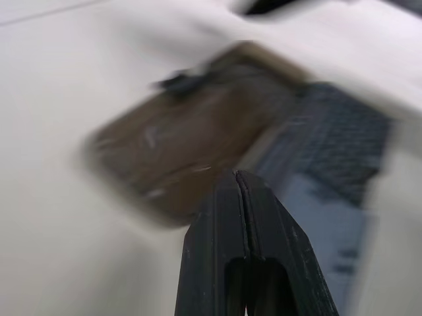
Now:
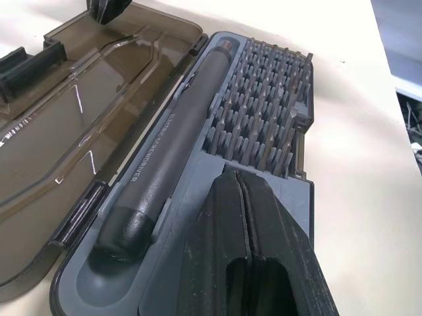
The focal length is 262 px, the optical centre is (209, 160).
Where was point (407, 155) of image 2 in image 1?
out of view
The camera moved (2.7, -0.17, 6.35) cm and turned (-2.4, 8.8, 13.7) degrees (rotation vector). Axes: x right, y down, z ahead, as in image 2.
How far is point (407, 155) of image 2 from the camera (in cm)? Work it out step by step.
Same point in image 1: out of view, so can't triangulate
Estimated depth: about 15.9 cm
